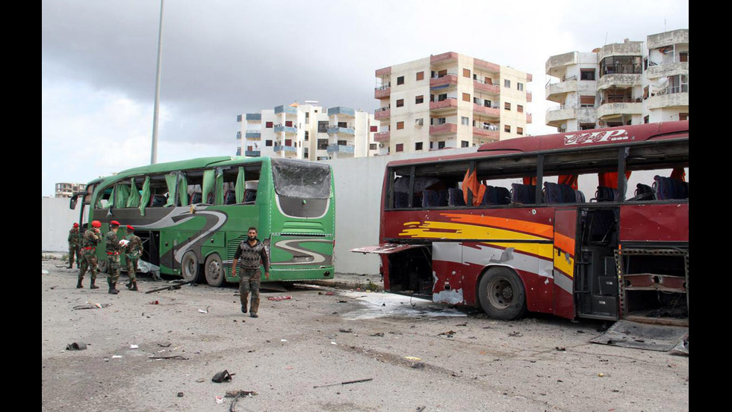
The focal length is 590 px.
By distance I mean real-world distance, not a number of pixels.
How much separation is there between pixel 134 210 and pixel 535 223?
14146 mm

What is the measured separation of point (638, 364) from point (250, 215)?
10.1 meters

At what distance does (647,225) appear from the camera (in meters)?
8.88

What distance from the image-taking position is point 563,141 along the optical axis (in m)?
10.2

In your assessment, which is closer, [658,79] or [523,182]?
[523,182]

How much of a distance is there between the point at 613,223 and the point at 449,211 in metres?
3.00

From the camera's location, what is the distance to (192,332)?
912cm

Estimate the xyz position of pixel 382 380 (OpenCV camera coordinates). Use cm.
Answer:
(17, 185, 627)

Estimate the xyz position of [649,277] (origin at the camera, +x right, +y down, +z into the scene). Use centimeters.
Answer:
(431, 108, 898)

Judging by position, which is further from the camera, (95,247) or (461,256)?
(95,247)

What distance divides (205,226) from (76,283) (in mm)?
4129

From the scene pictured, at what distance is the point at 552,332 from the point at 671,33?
54.0 m

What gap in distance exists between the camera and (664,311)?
9.04 meters

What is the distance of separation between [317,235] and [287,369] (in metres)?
9.10

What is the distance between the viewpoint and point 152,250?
18750 mm

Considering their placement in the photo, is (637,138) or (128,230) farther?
(128,230)

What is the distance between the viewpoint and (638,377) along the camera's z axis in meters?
6.52

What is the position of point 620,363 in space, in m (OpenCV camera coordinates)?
(3.14, 1.94, 7.28)

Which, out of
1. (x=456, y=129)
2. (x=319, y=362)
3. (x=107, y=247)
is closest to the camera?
(x=319, y=362)

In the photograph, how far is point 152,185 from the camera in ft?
63.0

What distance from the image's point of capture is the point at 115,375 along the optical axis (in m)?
6.46

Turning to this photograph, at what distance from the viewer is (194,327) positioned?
954 cm

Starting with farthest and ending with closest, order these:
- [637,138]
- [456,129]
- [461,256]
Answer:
[456,129], [461,256], [637,138]
